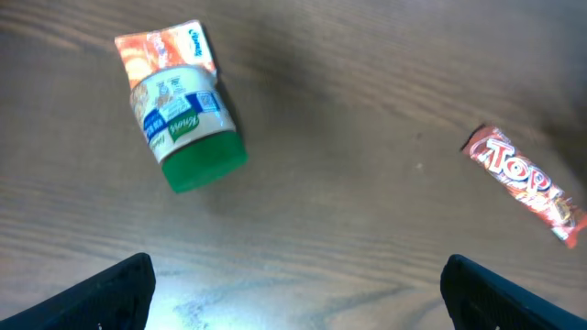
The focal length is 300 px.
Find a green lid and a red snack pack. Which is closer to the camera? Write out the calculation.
Green lid: at (204, 160), depth ≈ 21.7 cm
Red snack pack: at (490, 149), depth ≈ 33.8 cm
Depths: 21.7 < 33.8
Closer to the camera: green lid
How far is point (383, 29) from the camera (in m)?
0.349
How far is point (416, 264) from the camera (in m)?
0.311
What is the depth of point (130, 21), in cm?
28.2
